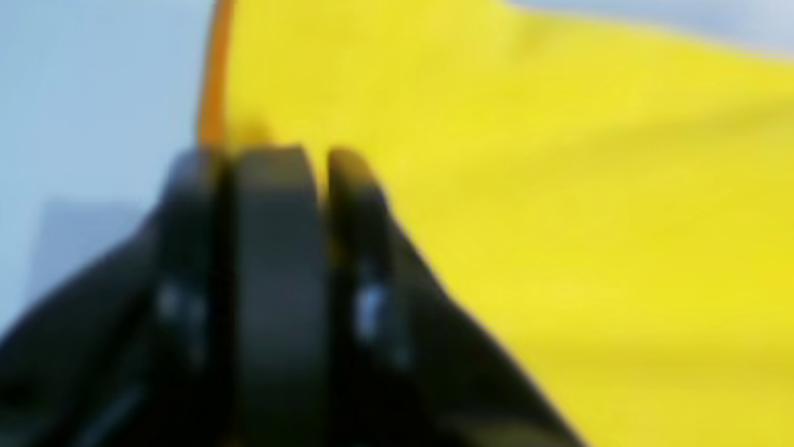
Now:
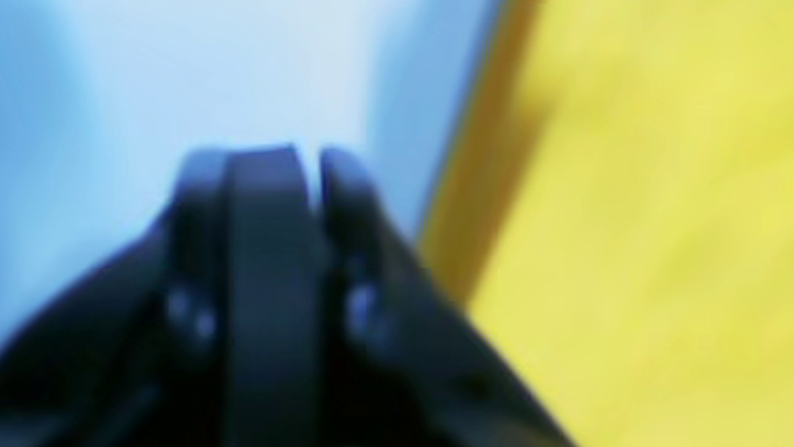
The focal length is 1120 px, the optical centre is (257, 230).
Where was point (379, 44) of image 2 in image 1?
out of view
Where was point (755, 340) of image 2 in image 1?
out of view
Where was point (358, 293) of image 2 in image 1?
on the gripper
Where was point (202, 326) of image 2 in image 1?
on the gripper
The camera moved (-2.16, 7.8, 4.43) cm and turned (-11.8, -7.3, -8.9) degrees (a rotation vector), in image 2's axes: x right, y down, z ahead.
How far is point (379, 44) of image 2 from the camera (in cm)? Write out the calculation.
In image 1: out of view, so can't triangulate
Estimated depth: about 16.3 cm
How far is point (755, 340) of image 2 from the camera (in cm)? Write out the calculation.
In image 1: out of view, so can't triangulate
Estimated depth: about 15.4 cm
